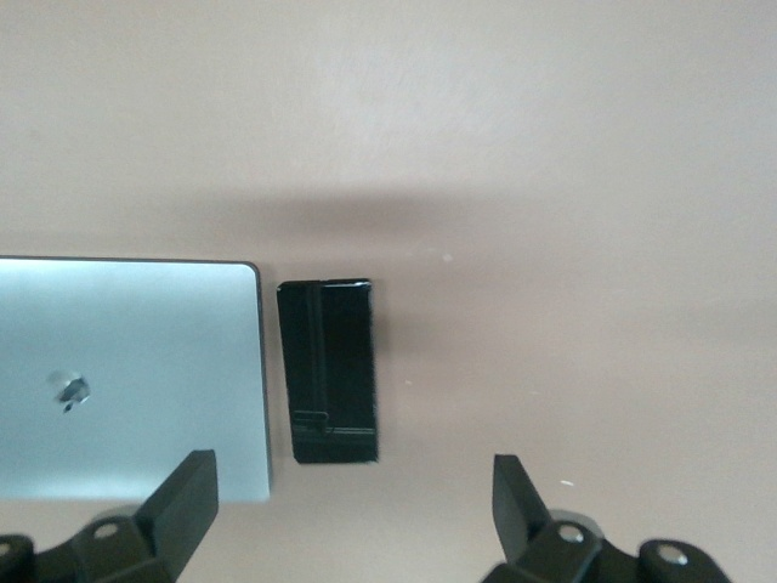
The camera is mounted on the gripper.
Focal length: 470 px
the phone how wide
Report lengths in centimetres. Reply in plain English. Best guess: 7.0 centimetres.
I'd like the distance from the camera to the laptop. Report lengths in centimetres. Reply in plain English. About 36.9 centimetres.
